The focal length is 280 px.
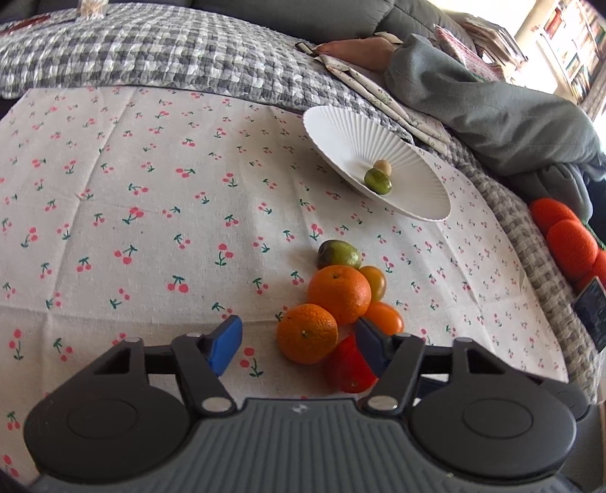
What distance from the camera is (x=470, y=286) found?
0.308 meters

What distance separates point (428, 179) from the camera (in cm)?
36.8

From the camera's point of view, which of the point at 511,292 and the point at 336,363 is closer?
the point at 336,363

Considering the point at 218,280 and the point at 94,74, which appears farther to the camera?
the point at 94,74

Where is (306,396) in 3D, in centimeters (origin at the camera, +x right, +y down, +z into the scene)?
(0.5, 8.9, 16.2)

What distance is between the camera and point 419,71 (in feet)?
1.602

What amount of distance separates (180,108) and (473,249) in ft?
1.479

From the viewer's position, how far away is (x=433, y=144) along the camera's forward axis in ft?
1.624

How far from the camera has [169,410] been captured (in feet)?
0.178

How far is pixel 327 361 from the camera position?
6.65 inches

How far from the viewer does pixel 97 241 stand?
0.163 meters

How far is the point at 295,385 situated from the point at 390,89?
0.626 metres

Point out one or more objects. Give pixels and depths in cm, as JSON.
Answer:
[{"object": "green fruit", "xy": [338, 254], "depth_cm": 21.8}, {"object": "white ribbed plate", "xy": [413, 178], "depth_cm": 37.0}, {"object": "grey checked blanket", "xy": [151, 49], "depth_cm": 27.5}]

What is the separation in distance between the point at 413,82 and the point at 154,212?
57.6cm

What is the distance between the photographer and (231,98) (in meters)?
0.340

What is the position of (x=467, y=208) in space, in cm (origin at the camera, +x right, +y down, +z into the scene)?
(30.0, -8.2, 43.4)

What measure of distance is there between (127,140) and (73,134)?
0.069 metres
